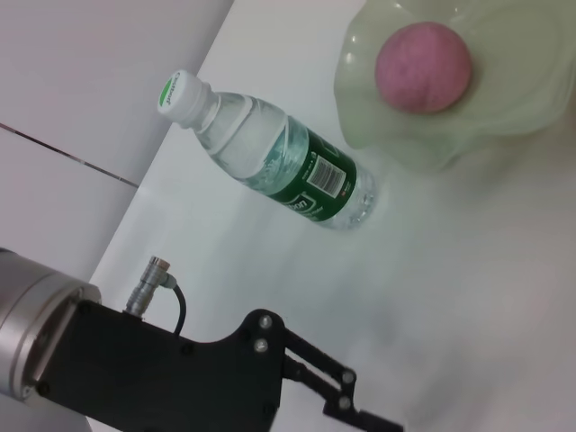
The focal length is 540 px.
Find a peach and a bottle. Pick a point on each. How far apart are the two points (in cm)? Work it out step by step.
Peach: pixel (423, 66), depth: about 37.5 cm
Bottle: pixel (271, 153), depth: about 36.8 cm
Difference in the image plane: about 12.0 cm
Depth difference = 37.5 - 36.8 = 0.7 cm
Total distance = sqrt(difference in the image plane^2 + depth difference^2) = sqrt(12.0^2 + 0.7^2) = 12.0 cm
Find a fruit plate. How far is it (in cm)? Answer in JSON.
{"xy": [378, 135], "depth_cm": 38.9}
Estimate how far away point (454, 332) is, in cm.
33.7
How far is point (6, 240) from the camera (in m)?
0.725
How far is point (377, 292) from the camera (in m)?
0.393
